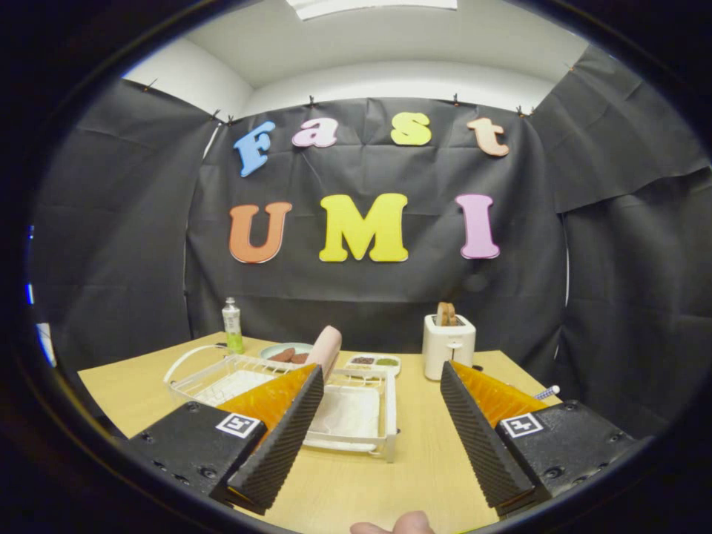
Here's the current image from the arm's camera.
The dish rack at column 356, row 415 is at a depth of 35 cm.
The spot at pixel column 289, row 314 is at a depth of 90 cm.
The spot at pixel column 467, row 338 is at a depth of 49 cm.
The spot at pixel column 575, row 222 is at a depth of 64 cm.
